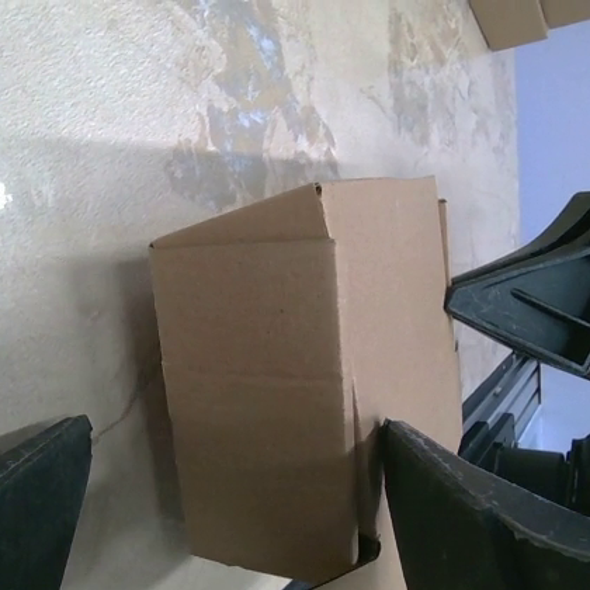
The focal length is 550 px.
end effector lateral offset to the cardboard at x=306, y=330:
18 millimetres to the right
viewer distance to the cardboard at x=306, y=330:
125 millimetres
